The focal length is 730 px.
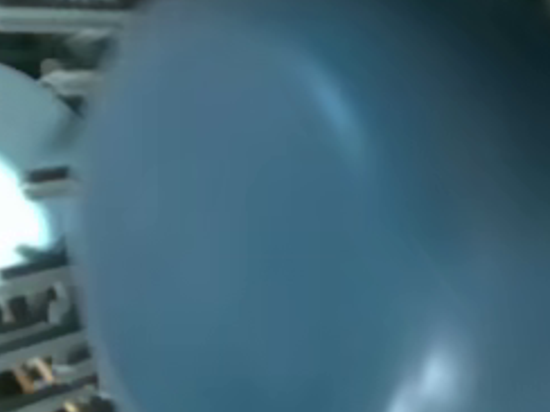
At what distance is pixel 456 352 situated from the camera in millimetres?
149

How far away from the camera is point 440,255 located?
14.7 cm

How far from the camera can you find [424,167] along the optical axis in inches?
5.81

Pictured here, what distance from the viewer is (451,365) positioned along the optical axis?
150 millimetres

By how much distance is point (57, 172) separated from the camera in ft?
1.049

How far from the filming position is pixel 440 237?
14.7 centimetres

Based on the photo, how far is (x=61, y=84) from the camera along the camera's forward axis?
32.6cm
